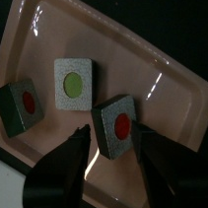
In this picture, how far from the camera is the pink tray seen at (169, 85)?
=> Depth: 15.9 cm.
Is point (146, 171) nearer the camera than point (153, 45) is?
=> Yes.
Camera distance of point (203, 155)?
=> 16.9 cm, roughly.
Which is closest to the camera between point (118, 163) and point (95, 28)?
=> Point (95, 28) is closest.
Estimate depth: point (105, 6).
=> About 15.3 cm from the camera.
Checking: how far is point (150, 96) from my camera right now?
=> Around 16.3 cm.
